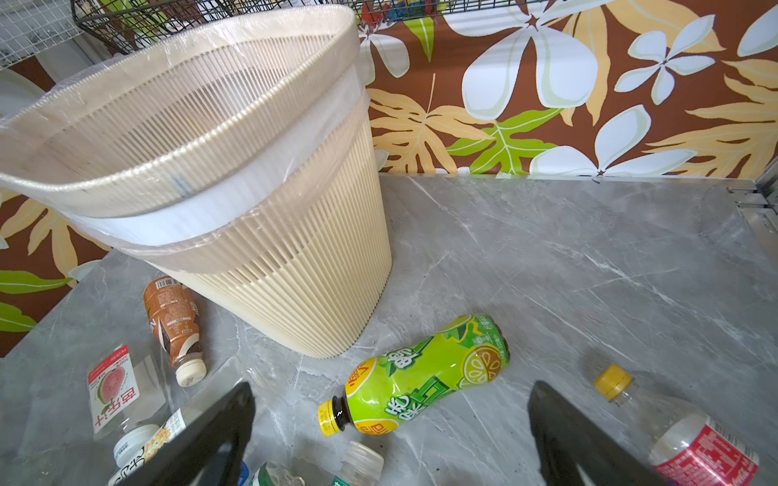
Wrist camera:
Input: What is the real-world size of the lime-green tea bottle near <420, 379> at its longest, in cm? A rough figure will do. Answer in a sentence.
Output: End to end, the lime-green tea bottle near <420, 379> spans about 21 cm.
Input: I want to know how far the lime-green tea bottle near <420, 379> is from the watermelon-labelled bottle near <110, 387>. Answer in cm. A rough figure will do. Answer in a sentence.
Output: The straight-line distance between the lime-green tea bottle near <420, 379> and the watermelon-labelled bottle near <110, 387> is 39 cm.
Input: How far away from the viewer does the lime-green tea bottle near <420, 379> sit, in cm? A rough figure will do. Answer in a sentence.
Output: From the viewpoint of this photo, the lime-green tea bottle near <420, 379> is 27 cm away.
